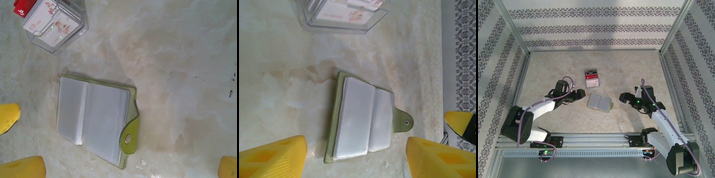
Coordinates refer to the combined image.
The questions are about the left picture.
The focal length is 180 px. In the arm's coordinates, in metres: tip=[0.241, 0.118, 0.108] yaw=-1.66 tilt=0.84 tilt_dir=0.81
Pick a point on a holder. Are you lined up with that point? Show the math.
Holder: at (54, 19)
Going straight down, the gripper lands at: (199, 137)
Offset right in the image ≈ -0.197 m
Offset up in the image ≈ 0.160 m
Image right, in the arm's axes = (cos(yaw), sin(yaw)) = (cos(-1.66), sin(-1.66)) = (-0.089, -0.996)
Image up, in the arm's axes = (-sin(yaw), cos(yaw)) = (0.996, -0.089)
Move = offset right * image right + offset up * image up = -0.197 * (-0.089, -0.996) + 0.160 * (0.996, -0.089) = (0.177, 0.182) m
New position = tip + move = (0.241, 0.118) + (0.177, 0.182) = (0.418, 0.300) m
Distance to move = sqrt(0.177^2 + 0.182^2) = 0.254 m
Lined up (within 0.02 m)? 0.254 >= 0.02, so no
